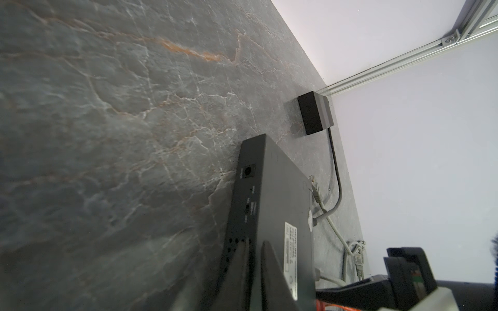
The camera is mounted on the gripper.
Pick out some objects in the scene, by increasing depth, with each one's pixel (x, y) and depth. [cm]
black rectangular box: [271, 201], 12.2 cm
black rectangular box: [315, 107], 29.9 cm

